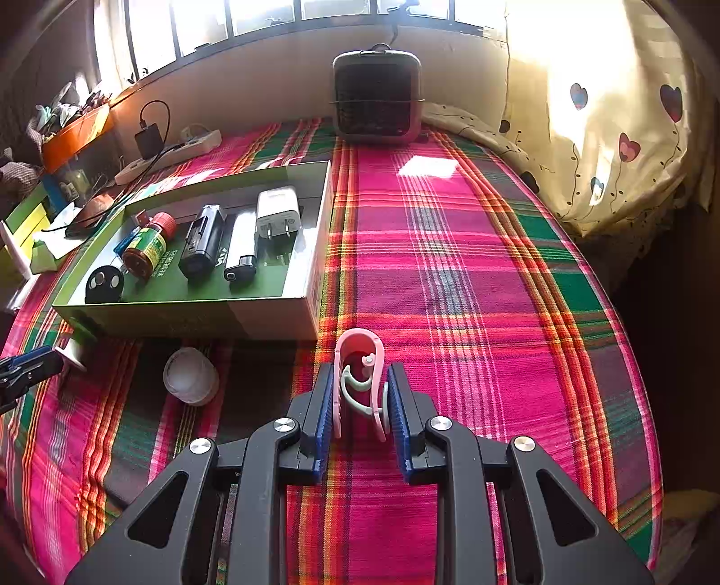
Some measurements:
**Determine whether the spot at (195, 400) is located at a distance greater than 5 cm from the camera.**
yes

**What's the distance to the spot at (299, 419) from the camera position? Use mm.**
around 83 mm

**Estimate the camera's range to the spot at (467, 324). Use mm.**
around 146 mm

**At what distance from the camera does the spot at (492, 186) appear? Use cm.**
around 25.0 cm

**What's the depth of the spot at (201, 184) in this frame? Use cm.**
around 21.3 cm

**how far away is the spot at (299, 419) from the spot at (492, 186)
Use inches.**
around 11.1 in

